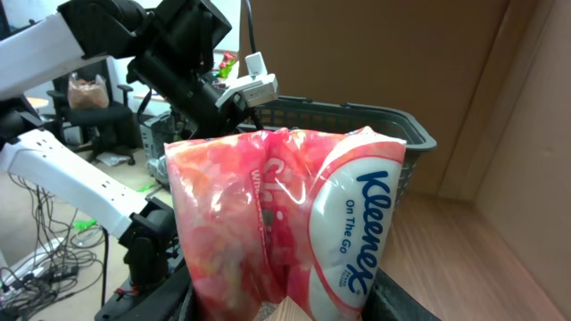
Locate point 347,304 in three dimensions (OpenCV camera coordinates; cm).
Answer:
(1.6, 3.6, 7.1)

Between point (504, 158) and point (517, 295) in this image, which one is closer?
point (517, 295)

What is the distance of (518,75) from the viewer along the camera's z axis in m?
0.750

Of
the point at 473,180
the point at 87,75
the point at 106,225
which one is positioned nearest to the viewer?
the point at 106,225

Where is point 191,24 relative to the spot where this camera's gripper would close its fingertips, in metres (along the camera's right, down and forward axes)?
(-0.100, -0.183, 0.222)

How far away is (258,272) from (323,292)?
0.017 meters

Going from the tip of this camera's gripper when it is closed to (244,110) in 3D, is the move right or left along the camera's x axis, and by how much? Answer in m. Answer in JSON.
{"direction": "left", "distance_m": 0.049}

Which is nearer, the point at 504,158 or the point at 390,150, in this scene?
the point at 390,150

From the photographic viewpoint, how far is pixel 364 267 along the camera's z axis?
0.070 metres

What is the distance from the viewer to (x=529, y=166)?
695mm

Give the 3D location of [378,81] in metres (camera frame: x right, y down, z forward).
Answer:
(0.273, -0.222, 0.821)

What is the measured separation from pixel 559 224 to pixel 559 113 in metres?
0.241

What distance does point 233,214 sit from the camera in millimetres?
71

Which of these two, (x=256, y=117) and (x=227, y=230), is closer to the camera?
(x=227, y=230)

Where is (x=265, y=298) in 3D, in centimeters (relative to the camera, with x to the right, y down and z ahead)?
(-0.5, 3.7, 7.7)

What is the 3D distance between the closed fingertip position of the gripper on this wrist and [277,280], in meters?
0.017

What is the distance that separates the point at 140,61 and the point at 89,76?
109.53 inches

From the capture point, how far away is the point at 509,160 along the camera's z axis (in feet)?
2.512

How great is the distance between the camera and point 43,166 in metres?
0.390

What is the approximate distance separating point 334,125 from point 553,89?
50.2 cm

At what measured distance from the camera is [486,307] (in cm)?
55.1

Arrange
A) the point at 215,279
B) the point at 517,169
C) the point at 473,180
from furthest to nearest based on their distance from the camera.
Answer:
the point at 473,180 > the point at 517,169 > the point at 215,279

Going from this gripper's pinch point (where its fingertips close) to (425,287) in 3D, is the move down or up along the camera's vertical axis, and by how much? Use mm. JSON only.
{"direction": "down", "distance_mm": 226}

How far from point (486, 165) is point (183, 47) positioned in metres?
0.906

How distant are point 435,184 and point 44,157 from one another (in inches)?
38.04

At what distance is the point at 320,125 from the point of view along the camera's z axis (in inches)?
31.02

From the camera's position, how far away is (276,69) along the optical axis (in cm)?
85.3
